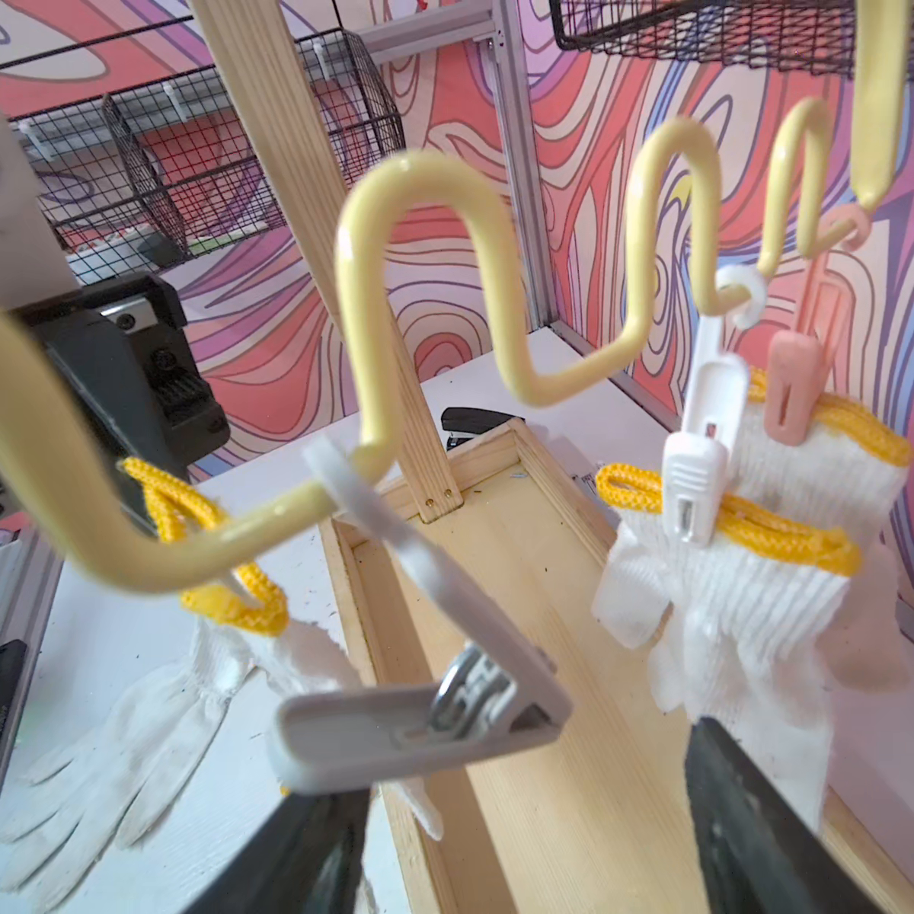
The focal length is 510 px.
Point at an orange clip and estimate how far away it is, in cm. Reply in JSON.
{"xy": [805, 347], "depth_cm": 15.4}
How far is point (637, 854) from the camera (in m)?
0.331
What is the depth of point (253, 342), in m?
0.701
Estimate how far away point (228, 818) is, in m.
0.390
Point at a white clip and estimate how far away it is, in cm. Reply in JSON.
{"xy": [698, 449], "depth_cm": 13.0}
